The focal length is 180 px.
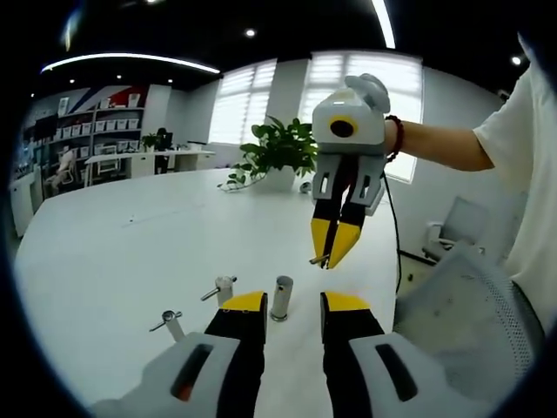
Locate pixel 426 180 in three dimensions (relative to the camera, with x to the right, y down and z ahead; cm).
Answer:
(163.8, -38.1, 175.9)

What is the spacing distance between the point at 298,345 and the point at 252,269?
6.26 inches

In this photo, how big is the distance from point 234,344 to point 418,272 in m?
2.283

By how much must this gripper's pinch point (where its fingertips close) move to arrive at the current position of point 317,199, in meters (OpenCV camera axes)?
(0.024, -0.071, 0.075)

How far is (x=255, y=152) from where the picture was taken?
0.766 meters

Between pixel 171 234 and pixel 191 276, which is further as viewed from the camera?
pixel 171 234

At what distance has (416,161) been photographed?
179.7 centimetres

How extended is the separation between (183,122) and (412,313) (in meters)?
5.899

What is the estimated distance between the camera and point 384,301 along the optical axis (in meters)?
0.260

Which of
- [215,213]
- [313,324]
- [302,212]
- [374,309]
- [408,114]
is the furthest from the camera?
[408,114]

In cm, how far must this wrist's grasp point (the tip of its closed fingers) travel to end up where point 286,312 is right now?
12.0

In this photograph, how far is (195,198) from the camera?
0.593m

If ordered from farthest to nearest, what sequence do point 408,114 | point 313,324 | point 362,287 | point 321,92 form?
point 321,92 → point 408,114 → point 362,287 → point 313,324

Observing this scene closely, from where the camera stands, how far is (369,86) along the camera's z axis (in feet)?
0.430

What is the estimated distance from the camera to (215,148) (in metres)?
3.616

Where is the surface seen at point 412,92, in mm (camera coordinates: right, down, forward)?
(1573, -1544, 1607)

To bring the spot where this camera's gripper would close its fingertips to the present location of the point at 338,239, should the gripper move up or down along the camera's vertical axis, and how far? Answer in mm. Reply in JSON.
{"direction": "up", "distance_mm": 34}

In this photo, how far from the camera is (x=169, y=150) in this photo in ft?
9.217

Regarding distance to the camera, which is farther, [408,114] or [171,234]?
[408,114]

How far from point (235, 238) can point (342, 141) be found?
0.310 m

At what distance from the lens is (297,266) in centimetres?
33.4

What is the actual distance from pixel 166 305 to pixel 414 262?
8.091 feet

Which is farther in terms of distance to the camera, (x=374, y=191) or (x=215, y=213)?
(x=215, y=213)

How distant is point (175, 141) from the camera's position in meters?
4.174

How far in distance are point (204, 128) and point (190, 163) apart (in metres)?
1.427

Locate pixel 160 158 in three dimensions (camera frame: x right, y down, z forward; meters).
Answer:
(-2.493, -1.034, 2.753)

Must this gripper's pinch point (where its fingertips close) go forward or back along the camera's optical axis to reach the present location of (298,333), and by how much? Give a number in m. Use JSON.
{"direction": "forward", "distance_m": 0.078}
